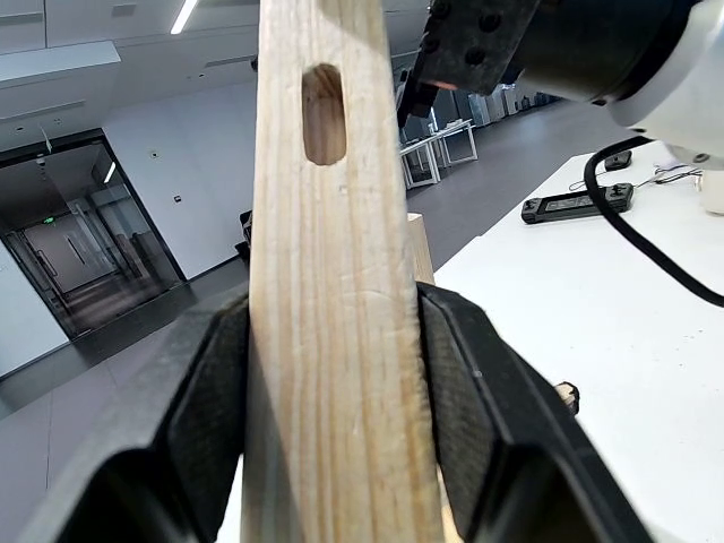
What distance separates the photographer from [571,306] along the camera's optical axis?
1.598ft

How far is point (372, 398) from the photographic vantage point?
7.1 centimetres

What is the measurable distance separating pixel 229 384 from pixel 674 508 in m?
0.346

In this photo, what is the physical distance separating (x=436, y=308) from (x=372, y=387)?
2.2 centimetres

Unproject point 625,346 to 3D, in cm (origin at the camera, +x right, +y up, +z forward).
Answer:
(30.5, -7.3, 38.9)

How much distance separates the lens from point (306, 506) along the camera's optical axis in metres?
0.067

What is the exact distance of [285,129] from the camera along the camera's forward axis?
88mm

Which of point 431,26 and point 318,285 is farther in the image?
point 431,26

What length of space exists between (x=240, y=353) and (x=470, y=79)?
126 millimetres

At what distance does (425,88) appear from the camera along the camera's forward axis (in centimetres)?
13.5

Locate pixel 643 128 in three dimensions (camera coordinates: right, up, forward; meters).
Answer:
(0.133, 0.071, 0.157)

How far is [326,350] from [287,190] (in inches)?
1.58

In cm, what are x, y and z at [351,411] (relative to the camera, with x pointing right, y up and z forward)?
(-0.1, -2.7, 7.0)

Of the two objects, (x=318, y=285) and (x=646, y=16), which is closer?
(x=318, y=285)

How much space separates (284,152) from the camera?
0.087 metres

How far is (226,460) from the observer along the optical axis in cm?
6.8

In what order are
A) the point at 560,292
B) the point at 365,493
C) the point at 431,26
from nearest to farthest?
the point at 365,493, the point at 431,26, the point at 560,292

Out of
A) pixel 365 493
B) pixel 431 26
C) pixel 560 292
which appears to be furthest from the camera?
pixel 560 292

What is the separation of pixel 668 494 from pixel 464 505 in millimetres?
314

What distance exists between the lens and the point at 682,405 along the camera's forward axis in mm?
307

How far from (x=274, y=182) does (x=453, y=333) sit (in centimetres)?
5.6

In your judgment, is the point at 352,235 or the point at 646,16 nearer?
the point at 352,235

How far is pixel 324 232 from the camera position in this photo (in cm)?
8.2
